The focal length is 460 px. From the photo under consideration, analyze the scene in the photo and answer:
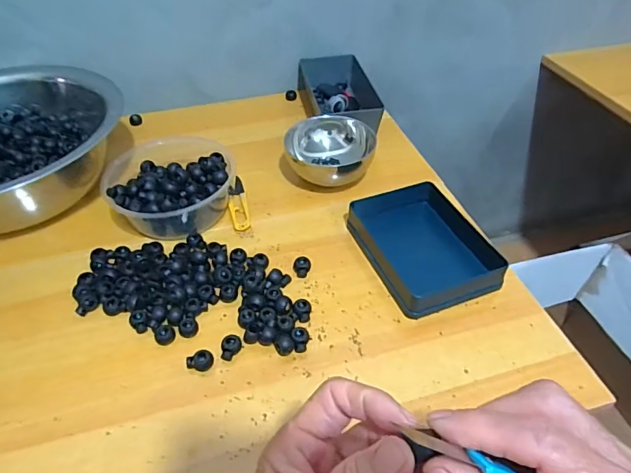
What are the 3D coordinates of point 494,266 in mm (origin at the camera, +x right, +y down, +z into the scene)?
(173, 29, 445)

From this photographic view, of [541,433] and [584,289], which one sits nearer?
[541,433]

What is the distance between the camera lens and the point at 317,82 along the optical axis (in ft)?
2.423

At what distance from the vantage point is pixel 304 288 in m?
0.460

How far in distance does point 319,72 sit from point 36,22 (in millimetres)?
395

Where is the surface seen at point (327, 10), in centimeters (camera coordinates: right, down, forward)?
(1.8, -33.3, 67.8)

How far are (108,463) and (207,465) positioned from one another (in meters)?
0.074

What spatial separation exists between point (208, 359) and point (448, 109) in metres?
0.674

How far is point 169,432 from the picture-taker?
359 millimetres

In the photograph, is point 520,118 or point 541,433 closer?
point 541,433

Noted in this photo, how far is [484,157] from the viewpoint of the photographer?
987mm

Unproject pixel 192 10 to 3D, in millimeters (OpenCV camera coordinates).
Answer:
(-167, -307, 624)

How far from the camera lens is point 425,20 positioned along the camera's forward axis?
0.732 meters

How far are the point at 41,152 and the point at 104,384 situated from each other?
308 mm

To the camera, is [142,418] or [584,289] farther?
[584,289]

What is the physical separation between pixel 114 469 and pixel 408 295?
27.6cm

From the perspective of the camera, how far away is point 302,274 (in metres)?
0.470

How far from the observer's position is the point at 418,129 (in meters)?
0.871

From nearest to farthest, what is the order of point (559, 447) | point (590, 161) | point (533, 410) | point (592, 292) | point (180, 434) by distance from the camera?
1. point (559, 447)
2. point (533, 410)
3. point (180, 434)
4. point (592, 292)
5. point (590, 161)

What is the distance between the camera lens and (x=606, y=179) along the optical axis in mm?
1139

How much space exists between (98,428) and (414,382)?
10.10 inches

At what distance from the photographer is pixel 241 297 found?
452 mm

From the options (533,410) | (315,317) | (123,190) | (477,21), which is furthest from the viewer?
(477,21)
